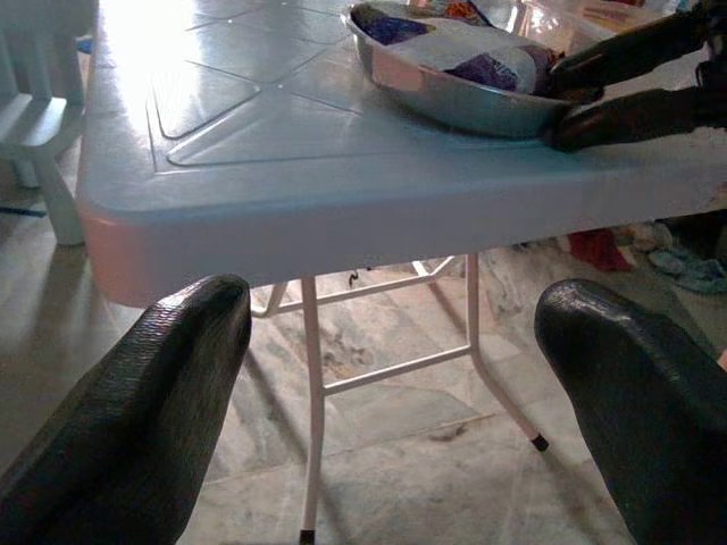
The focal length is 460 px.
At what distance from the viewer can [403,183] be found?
0.646ft

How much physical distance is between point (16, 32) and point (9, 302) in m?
0.657

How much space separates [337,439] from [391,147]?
2.485ft

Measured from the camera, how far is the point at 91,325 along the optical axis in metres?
0.979

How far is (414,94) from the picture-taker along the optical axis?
24.8 cm

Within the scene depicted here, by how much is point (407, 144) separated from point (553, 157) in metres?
0.078

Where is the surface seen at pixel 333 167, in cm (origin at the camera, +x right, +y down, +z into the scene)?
(-1.5, -4.6, 20.1)

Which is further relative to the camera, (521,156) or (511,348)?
(511,348)

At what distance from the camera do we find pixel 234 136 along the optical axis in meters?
0.212

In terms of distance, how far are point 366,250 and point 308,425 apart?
762 millimetres

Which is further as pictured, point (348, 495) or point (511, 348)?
point (511, 348)

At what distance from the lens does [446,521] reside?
803 millimetres

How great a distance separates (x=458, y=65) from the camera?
9.75 inches

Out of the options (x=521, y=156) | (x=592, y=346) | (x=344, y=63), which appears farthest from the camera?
(x=344, y=63)

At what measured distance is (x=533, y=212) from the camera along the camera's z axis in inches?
8.77

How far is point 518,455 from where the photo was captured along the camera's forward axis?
0.901 m

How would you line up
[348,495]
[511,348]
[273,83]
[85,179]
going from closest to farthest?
[85,179], [273,83], [348,495], [511,348]

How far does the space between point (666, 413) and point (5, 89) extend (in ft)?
5.064

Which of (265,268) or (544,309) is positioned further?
(265,268)

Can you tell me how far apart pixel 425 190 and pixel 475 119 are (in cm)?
7.3

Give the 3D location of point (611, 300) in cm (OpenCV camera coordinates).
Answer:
(4.5, 0.5, 8.5)

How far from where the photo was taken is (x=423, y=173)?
20.7 cm

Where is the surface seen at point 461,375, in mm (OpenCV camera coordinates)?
(207, 229, 1018)
